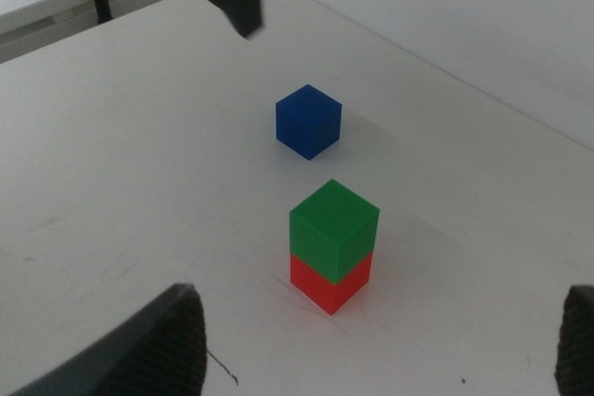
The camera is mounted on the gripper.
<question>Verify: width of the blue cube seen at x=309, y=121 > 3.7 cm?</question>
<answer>Yes.</answer>
